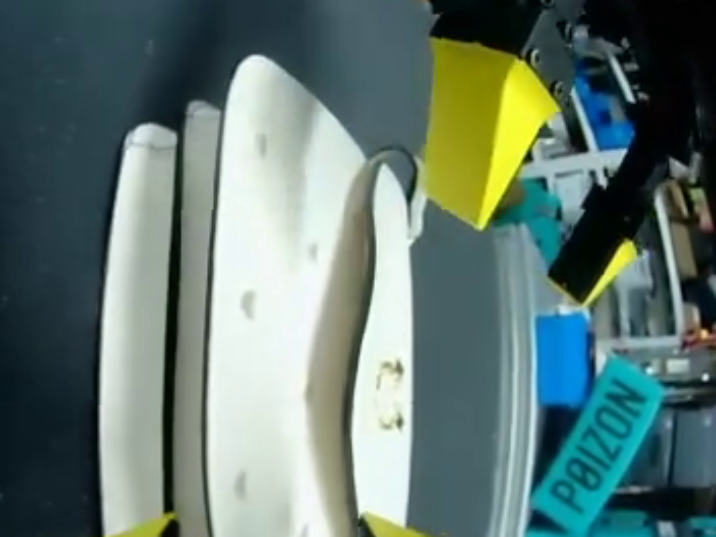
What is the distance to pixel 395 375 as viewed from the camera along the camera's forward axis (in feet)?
0.55

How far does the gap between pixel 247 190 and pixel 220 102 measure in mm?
99

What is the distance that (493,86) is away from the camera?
8.4 centimetres

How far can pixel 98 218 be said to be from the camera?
127 millimetres

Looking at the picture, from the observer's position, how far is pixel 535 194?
7.345 ft

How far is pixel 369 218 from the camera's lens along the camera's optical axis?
165mm

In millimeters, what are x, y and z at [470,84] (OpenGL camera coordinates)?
(26, 41, -87)

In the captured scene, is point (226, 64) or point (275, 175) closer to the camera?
point (275, 175)

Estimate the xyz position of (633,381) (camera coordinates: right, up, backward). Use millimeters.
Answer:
(567, -185, -722)

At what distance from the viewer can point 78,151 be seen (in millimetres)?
124

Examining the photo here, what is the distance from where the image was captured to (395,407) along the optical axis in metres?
0.17

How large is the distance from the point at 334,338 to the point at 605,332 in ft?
8.70

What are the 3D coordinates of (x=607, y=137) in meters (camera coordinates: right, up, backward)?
(1.771, 0.991, -2.583)

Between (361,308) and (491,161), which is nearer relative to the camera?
(491,161)

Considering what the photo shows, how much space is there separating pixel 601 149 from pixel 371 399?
10.179ft

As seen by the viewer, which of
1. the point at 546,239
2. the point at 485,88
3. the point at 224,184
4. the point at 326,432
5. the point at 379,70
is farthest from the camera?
the point at 546,239

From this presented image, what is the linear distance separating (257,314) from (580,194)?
296.7 centimetres

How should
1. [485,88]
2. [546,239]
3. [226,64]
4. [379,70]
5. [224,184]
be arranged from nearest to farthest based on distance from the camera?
1. [485,88]
2. [224,184]
3. [226,64]
4. [379,70]
5. [546,239]

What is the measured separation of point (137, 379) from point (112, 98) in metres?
0.11

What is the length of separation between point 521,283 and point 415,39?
1.949 feet

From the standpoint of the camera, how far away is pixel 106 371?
0.382 feet

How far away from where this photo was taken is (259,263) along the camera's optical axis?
11.4 centimetres

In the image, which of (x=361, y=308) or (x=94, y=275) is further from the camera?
(x=361, y=308)
